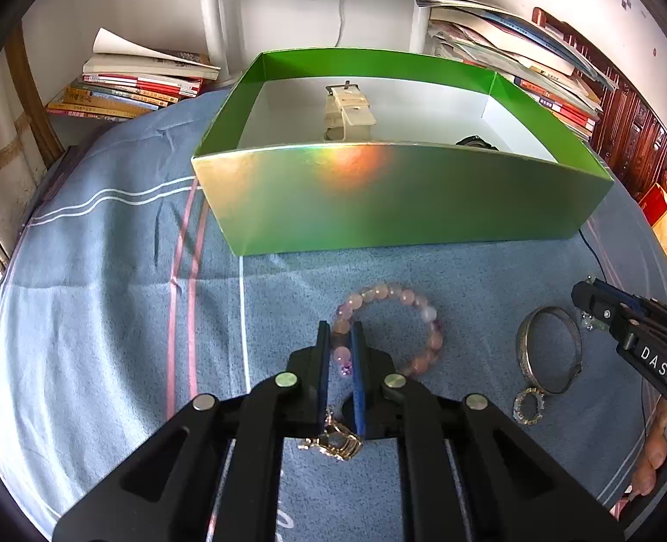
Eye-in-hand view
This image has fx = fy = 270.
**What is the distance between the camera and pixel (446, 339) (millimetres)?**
129

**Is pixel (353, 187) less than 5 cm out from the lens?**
no

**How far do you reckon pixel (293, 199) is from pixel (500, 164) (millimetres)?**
101

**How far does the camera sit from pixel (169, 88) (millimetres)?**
263

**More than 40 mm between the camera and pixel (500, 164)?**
yes

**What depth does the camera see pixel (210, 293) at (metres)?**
0.142

